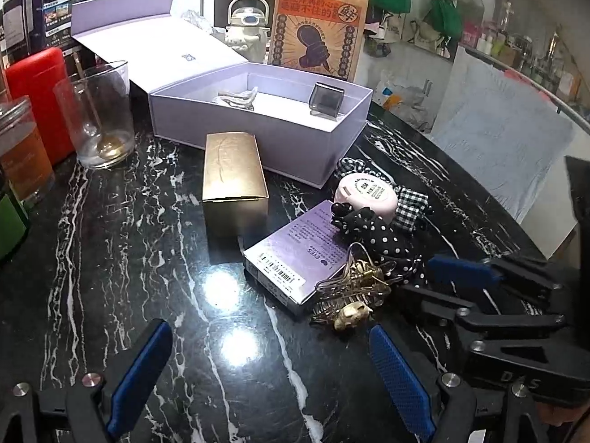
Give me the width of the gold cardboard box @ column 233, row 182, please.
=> About 4.2 centimeters
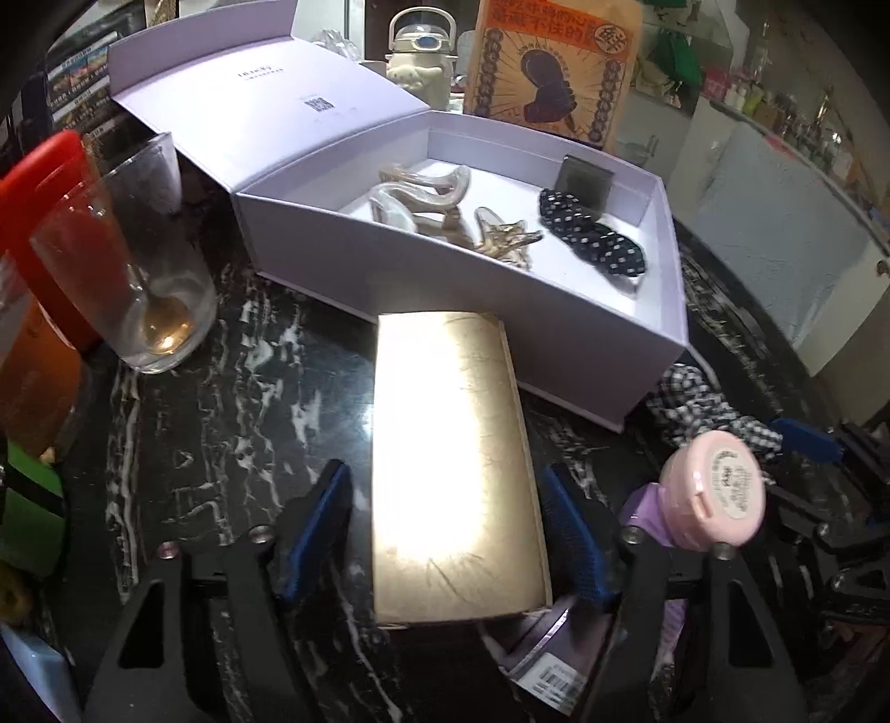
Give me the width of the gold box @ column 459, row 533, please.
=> About 4.3 centimeters
